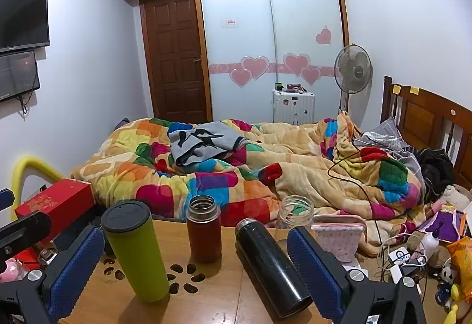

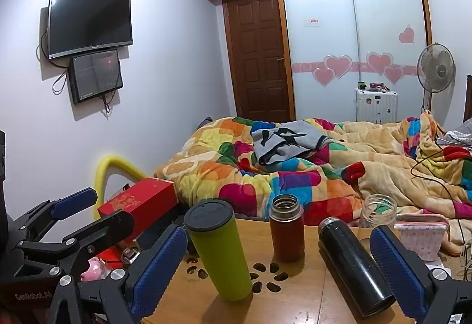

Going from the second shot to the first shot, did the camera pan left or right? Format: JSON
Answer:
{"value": "right"}
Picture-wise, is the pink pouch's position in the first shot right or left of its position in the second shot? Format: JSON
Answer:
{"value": "left"}
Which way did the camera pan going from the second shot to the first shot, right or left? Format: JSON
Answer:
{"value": "right"}
